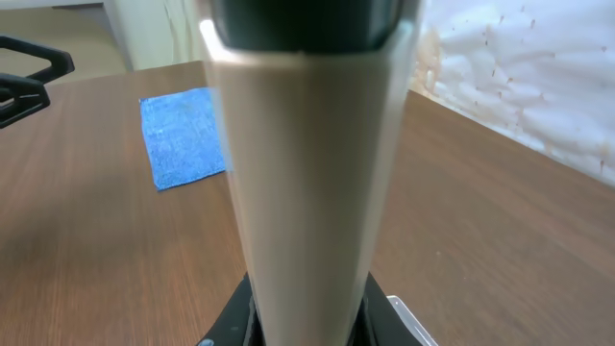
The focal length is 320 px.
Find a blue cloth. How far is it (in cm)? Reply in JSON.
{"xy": [178, 123], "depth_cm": 52.6}
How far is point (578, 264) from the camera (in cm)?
29.4
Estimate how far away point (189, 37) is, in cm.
135.2
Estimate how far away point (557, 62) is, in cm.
40.1
